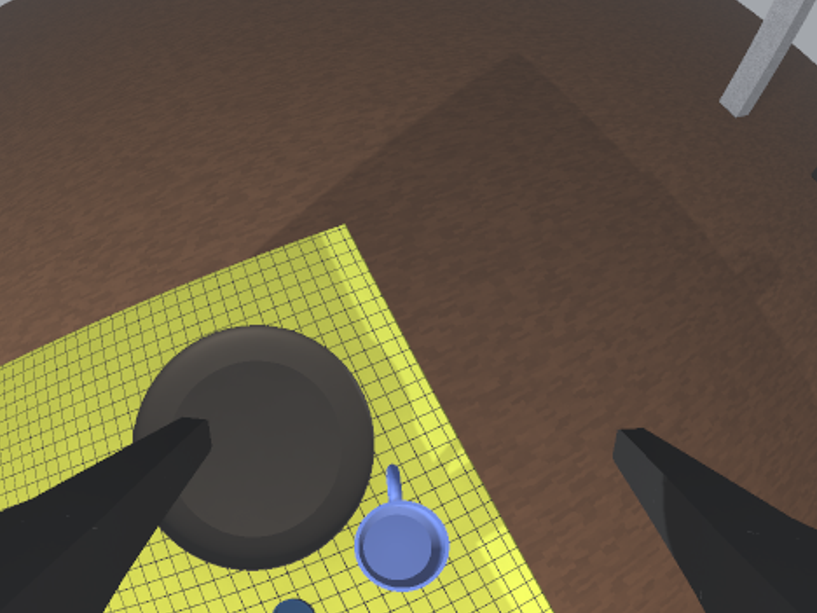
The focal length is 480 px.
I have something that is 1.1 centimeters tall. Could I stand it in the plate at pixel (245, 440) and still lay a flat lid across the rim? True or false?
true
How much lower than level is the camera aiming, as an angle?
61°
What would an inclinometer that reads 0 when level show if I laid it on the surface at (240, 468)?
0°
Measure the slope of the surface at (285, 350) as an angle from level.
24°
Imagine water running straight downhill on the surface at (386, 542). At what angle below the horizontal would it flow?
0°
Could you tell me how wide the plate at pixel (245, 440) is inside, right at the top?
24.9 centimeters
